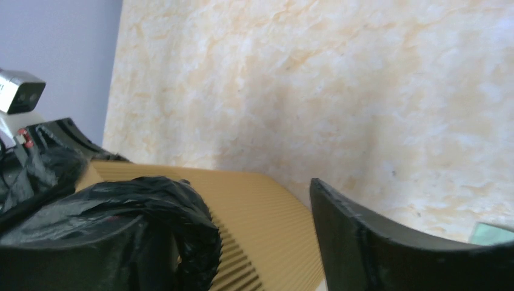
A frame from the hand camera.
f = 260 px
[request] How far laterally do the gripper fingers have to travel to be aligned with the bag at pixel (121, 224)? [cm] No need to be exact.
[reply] left by 4 centimeters
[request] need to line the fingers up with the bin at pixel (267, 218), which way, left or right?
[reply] right
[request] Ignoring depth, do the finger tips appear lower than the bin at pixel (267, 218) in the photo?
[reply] no
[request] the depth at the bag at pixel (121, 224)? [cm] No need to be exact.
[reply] about 8 centimeters
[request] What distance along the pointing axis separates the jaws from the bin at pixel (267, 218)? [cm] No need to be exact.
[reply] about 5 centimeters
